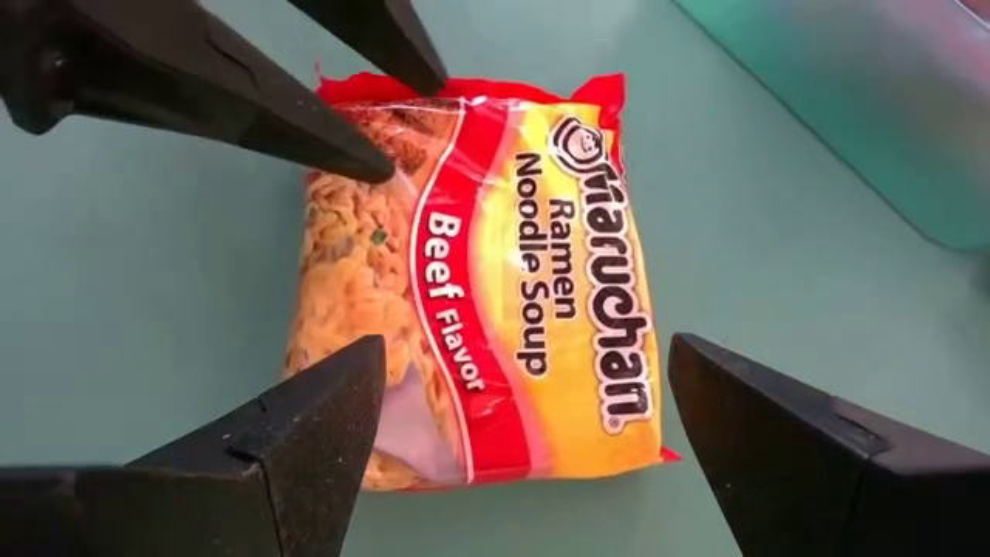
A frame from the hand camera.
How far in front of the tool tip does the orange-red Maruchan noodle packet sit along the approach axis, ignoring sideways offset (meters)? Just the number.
0.039
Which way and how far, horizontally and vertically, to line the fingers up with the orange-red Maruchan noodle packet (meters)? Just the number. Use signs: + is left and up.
(0.016, 0.012)
